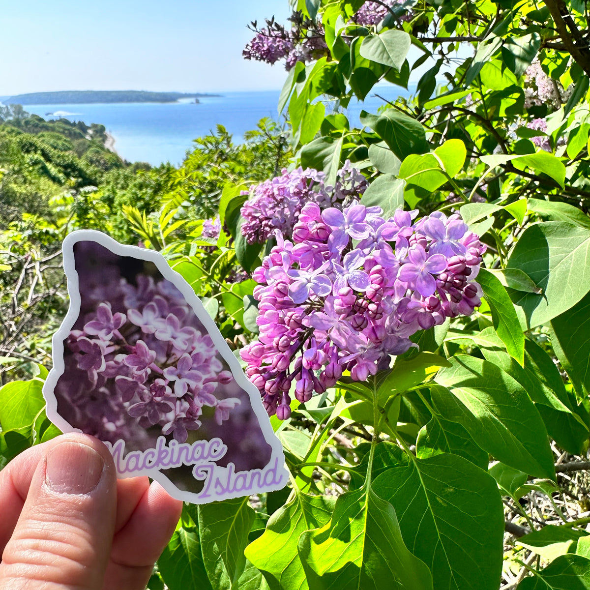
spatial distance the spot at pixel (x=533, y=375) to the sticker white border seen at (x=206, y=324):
92 mm
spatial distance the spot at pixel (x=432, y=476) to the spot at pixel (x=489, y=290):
45 mm
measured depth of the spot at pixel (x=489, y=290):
193 mm
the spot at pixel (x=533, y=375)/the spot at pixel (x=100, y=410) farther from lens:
the spot at pixel (x=533, y=375)
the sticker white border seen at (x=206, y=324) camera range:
190 mm
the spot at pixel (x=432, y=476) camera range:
189 mm
